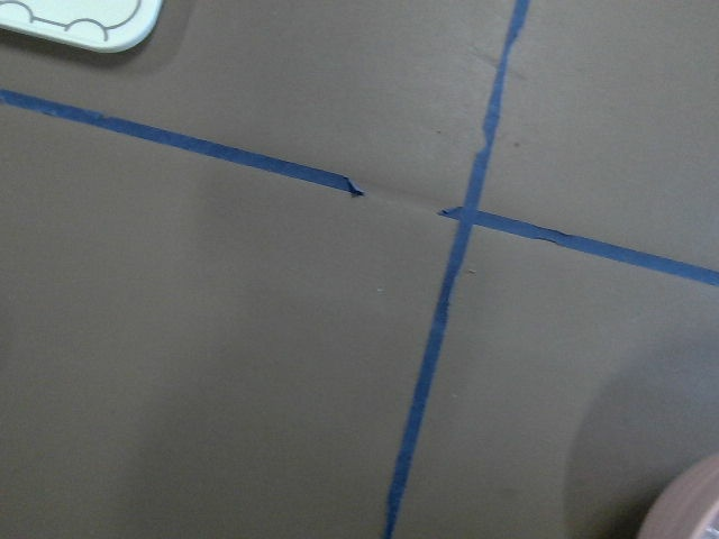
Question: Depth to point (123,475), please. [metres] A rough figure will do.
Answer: 0.33 m.

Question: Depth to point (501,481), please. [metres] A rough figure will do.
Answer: 0.34 m.

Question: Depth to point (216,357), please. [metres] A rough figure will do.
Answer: 0.34 m.

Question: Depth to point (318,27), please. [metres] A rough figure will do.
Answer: 0.37 m.

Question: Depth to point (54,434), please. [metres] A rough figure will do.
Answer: 0.34 m.

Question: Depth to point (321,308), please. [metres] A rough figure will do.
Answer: 0.35 m.

